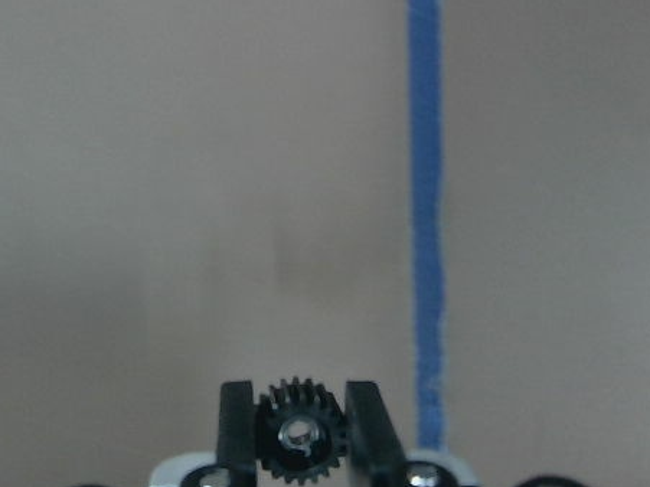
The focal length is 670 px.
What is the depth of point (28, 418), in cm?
20.8
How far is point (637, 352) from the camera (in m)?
0.220
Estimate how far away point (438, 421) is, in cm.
21.7
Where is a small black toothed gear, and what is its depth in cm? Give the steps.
Location: (301, 430)
Edges: (301, 382), (301, 484)
Size in the image = 484 − 382 = 102 px
Physical size ≈ 2.3 cm
Distance from the camera = focal length × physical size ÷ size in the image = 670 × 2.3 ÷ 102 = 15.1 cm
